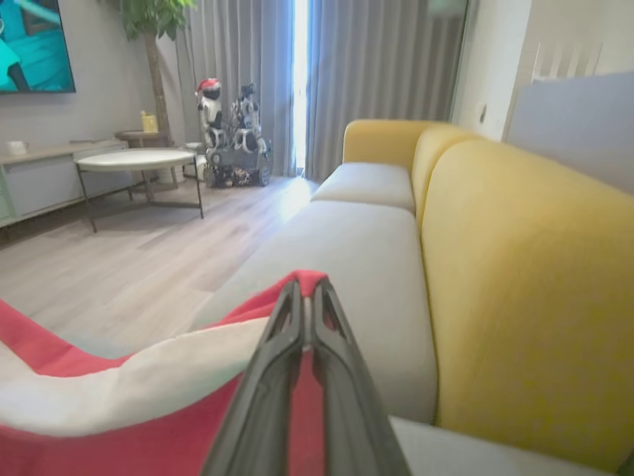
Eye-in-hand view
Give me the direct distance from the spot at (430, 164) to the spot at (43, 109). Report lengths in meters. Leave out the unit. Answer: 2.71
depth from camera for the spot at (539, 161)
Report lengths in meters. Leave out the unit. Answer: 0.81
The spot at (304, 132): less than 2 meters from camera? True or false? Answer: false
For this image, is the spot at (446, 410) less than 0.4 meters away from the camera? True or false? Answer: false
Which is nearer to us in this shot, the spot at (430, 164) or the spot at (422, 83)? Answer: spot at (430, 164)
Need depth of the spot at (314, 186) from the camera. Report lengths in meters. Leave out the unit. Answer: 3.53
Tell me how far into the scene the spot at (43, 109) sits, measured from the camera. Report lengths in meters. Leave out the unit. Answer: 2.32
